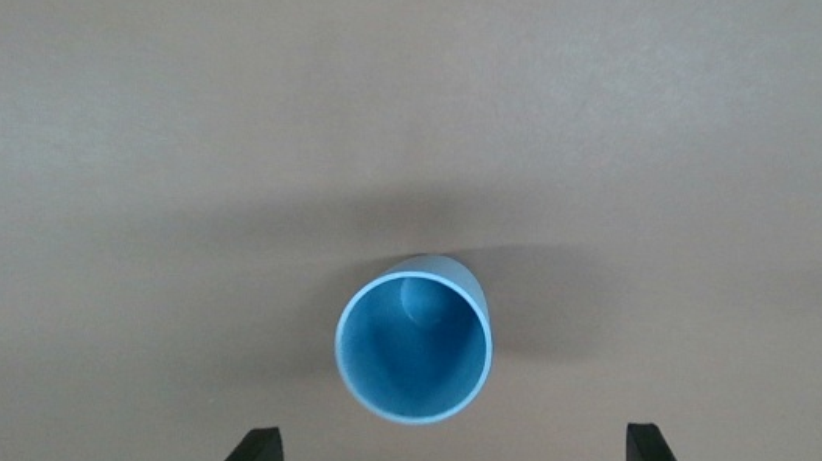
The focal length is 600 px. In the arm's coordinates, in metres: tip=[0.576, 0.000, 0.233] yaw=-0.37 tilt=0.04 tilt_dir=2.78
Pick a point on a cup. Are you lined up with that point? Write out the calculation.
Cup: at (415, 339)
Spot straight below the gripper: (483, 306)
Error right in the image: about -0.049 m
Error up in the image: about -0.043 m
Image right, in the arm's axes = (cos(yaw), sin(yaw)) = (cos(-0.37), sin(-0.37)) = (0.932, -0.362)
Image up, in the arm's axes = (-sin(yaw), cos(yaw)) = (0.362, 0.932)
Move = error right * image right + error up * image up = -0.049 * (0.932, -0.362) + (-0.043) * (0.362, 0.932) = (-0.061, -0.022) m
Goal = tip + move = (0.576, 0.000) + (-0.061, -0.022) = (0.515, -0.022) m
Length of the move = sqrt((-0.061)^2 + (-0.022)^2) = 0.065 m
Lined up (within 0.02 m)? 0.065 >= 0.02, so no
